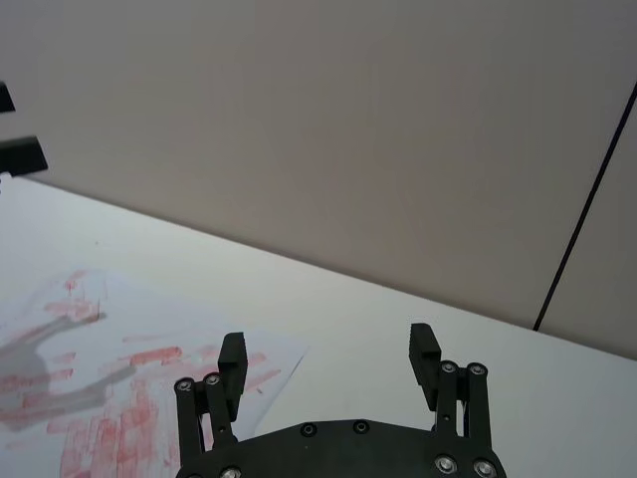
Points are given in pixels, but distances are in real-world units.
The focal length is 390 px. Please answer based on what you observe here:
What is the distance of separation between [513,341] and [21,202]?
2.147 ft

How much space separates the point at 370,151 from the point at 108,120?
359 millimetres

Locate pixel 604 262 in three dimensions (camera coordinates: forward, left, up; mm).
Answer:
(373, -273, -22)

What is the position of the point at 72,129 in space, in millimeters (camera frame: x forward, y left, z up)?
(548, 352, 155)

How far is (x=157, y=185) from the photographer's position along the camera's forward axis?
528 mm

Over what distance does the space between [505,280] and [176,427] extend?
34.0cm

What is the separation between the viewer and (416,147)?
0.393 metres

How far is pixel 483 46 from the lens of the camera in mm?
342

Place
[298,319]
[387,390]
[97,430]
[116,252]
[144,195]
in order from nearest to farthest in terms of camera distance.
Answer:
[97,430], [387,390], [298,319], [116,252], [144,195]

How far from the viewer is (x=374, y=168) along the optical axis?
416 millimetres

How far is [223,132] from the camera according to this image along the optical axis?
0.463 metres

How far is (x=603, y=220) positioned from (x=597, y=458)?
203mm

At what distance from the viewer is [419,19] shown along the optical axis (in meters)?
0.351

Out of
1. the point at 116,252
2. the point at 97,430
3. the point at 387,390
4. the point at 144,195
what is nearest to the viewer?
the point at 97,430

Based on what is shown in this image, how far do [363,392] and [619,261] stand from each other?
0.275 m

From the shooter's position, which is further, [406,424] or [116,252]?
[116,252]

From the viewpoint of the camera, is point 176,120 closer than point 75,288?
No

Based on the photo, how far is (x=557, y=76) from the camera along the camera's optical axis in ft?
1.090

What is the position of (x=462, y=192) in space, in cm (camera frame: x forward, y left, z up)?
(39.4, -14.3, 4.7)

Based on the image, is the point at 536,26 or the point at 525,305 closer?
the point at 536,26

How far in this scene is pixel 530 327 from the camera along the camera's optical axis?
0.424 meters

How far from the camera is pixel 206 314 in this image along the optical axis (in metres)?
0.378

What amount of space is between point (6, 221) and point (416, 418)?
1.799 feet
